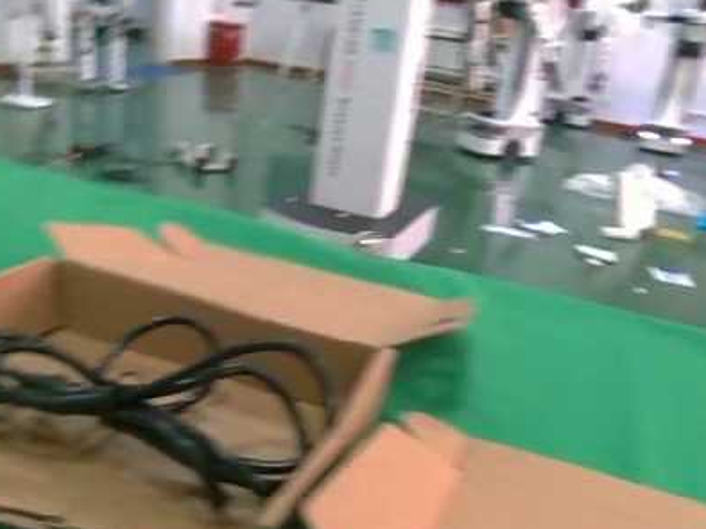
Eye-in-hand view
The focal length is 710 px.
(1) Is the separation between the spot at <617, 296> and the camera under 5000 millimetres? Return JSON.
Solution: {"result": true}
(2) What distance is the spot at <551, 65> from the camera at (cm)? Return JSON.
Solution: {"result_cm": 540.4}
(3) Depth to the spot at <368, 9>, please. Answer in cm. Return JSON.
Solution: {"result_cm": 238.6}
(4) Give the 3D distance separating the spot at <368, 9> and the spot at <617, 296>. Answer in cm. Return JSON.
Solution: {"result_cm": 156.4}
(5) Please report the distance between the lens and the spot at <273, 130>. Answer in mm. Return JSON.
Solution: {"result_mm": 5246}
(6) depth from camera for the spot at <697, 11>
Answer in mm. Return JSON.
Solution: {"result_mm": 5817}
